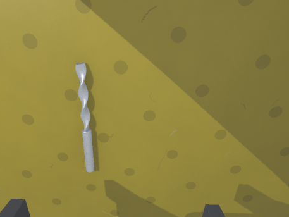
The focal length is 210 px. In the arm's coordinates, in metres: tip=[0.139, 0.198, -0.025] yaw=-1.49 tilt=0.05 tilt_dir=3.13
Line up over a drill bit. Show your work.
Drill bit: at (85, 117)
Going straight down, the gripper lands at: (123, 153)
Offset right in the image ≈ -0.026 m
Offset up in the image ≈ 0.035 m
Image right, in the arm's axes = (cos(yaw), sin(yaw)) = (cos(-1.49), sin(-1.49)) = (0.081, -0.997)
Image up, in the arm's axes = (-sin(yaw), cos(yaw)) = (0.997, 0.081)
Move = offset right × image right + offset up × image up = -0.026 × (0.081, -0.997) + 0.035 × (0.997, 0.081) = (0.033, 0.029) m
Target = tip + move = (0.139, 0.198) + (0.033, 0.029) = (0.172, 0.227) m
Distance to move = √(0.033² + 0.029²) = 0.044 m
Lined up already (within 0.02 m)? 0.044 ≥ 0.02, so no
